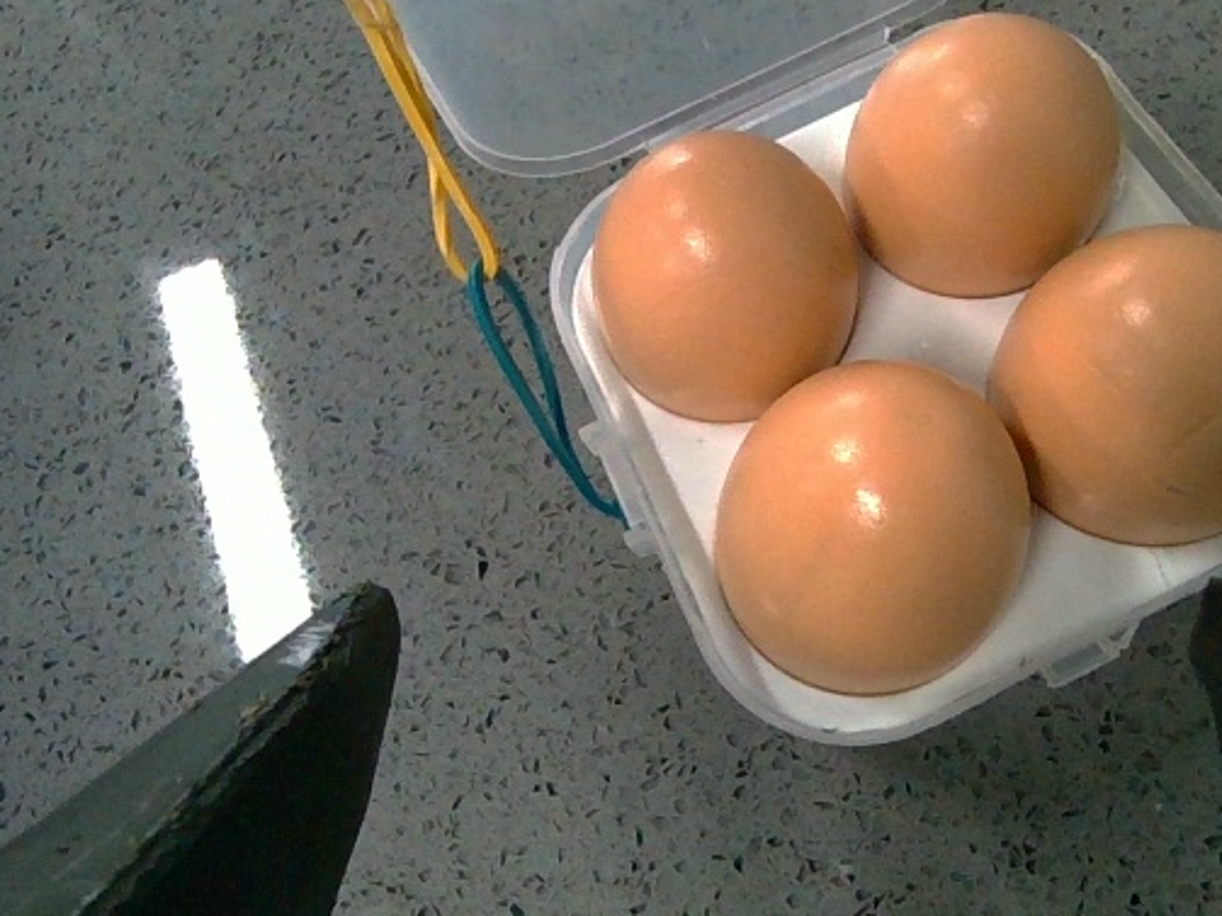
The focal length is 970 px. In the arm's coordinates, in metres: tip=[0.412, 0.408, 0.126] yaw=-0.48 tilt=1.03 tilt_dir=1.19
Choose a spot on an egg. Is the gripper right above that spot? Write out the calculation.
Egg: at (873, 523)
Going straight down, the gripper lands at: (793, 681)
Error right in the picture ~ 0.011 m
Error up in the picture ~ 0.015 m
Picture right, in the arm's axes = (cos(yaw), sin(yaw)) = (cos(-0.48), sin(-0.48)) = (0.887, -0.462)
Picture up, in the arm's axes = (-sin(yaw), cos(yaw)) = (0.462, 0.887)
Move = error right * picture right + error up * picture up = 0.011 * (0.887, -0.462) + 0.015 * (0.462, 0.887) = (0.017, 0.008) m
Target = tip + move = (0.412, 0.408) + (0.017, 0.008) = (0.429, 0.416) m
Length of the move = sqrt(0.017**2 + 0.008**2) = 0.019 m
Lined up (within 0.02 m)? 0.019 < 0.02, so yes
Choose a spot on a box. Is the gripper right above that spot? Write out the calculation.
Box: at (1094, 603)
Going straight down, the gripper lands at: (793, 681)
Error right in the picture ~ 0.041 m
Error up in the picture ~ 0.011 m
Picture right, in the arm's axes = (cos(yaw), sin(yaw)) = (cos(-0.48), sin(-0.48)) = (0.887, -0.462)
Picture up, in the arm's axes = (-sin(yaw), cos(yaw)) = (0.462, 0.887)
Move = error right * picture right + error up * picture up = 0.041 * (0.887, -0.462) + 0.011 * (0.462, 0.887) = (0.041, -0.009) m
Target = tip + move = (0.412, 0.408) + (0.041, -0.009) = (0.453, 0.399) m
Length of the move = sqrt(0.041**2 + (-0.009)**2) = 0.042 m
Lined up (within 0.02 m)? 0.042 >= 0.02, so no
